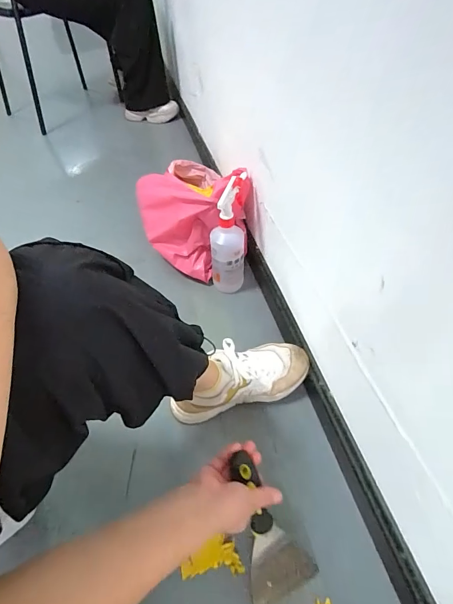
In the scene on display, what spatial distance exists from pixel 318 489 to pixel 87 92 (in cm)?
237.4

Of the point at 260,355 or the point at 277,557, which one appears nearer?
the point at 277,557

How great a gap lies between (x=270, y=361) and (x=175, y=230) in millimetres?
381

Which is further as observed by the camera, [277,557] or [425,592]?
[277,557]

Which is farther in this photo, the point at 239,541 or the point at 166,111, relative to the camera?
the point at 166,111

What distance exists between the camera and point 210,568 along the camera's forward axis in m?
0.502

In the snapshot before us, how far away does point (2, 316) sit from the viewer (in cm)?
18.6

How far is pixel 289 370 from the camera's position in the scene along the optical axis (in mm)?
616

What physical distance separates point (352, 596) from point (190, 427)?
0.310m

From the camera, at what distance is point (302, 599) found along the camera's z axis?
0.482m

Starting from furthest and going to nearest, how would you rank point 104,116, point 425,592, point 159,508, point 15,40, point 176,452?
point 104,116
point 15,40
point 176,452
point 425,592
point 159,508

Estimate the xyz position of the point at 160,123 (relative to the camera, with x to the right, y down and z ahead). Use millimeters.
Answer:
(-318, -849, 1549)

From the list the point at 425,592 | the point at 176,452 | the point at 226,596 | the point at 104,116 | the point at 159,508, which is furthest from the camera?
the point at 104,116

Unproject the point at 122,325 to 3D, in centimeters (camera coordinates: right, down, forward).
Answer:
(-7.7, 1.6, 24.5)

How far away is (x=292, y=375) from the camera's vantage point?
618mm

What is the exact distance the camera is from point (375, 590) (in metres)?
0.509

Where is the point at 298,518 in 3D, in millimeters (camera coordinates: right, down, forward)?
(106, 332, 572)

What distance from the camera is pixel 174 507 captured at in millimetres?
353

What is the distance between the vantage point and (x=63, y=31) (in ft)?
6.392

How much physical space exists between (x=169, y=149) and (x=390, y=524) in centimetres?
160.7

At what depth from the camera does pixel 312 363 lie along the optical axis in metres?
0.614

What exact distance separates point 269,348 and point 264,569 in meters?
0.317

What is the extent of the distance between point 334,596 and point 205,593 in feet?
0.565
